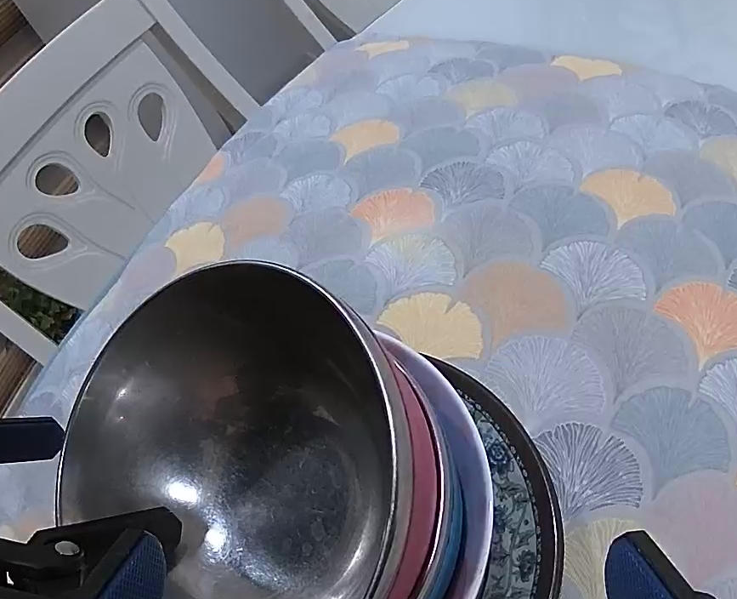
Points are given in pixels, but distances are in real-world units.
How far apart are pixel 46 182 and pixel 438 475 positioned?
0.474m

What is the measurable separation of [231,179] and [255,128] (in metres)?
0.062

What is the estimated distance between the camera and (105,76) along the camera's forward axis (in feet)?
1.356

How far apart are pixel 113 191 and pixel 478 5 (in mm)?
402

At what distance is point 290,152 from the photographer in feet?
1.233

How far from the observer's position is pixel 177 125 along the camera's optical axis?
0.480 meters

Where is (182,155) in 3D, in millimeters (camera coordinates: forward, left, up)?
(485, 183, 148)

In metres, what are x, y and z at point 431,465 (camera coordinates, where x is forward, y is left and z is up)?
(0.111, -0.014, -0.037)

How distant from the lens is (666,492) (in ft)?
0.559

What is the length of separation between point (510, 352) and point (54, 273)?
0.395 m

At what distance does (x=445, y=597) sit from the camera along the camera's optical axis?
0.373ft

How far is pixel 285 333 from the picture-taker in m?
0.132

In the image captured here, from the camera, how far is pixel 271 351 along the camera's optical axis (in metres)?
0.137

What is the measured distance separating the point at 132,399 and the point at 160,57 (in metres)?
0.433

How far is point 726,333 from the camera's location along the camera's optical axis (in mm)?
199

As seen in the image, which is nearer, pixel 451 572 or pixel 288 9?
pixel 451 572

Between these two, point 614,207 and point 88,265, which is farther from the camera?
point 88,265

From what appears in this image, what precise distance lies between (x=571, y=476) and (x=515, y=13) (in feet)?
1.443

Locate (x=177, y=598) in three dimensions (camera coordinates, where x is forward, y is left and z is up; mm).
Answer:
(121, 55, -81)

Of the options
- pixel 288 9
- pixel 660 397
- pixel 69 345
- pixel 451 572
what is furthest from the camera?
pixel 288 9

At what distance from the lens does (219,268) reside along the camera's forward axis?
0.128m

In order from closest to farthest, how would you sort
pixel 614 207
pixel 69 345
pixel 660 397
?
pixel 660 397, pixel 614 207, pixel 69 345

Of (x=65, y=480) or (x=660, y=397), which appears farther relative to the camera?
(x=660, y=397)
